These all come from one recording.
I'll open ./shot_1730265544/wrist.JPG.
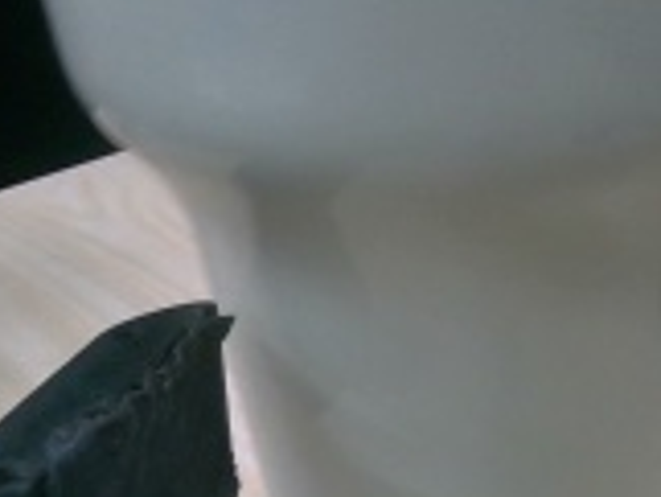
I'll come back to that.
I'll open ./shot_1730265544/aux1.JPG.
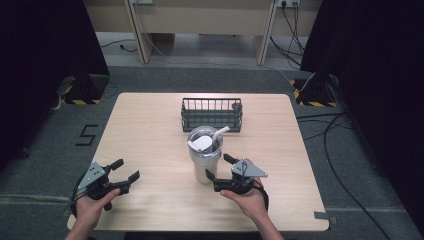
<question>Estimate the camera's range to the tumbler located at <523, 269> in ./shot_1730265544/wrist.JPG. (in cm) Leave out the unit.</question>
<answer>8.0</answer>
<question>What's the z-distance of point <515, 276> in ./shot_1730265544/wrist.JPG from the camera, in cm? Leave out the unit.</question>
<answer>8.1</answer>
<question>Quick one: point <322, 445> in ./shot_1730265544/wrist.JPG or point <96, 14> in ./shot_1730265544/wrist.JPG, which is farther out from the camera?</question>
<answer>point <322, 445> in ./shot_1730265544/wrist.JPG</answer>
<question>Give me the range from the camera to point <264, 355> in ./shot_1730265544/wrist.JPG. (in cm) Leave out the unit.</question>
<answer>8.6</answer>
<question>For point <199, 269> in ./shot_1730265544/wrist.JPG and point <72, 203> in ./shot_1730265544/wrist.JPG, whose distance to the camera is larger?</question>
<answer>point <72, 203> in ./shot_1730265544/wrist.JPG</answer>
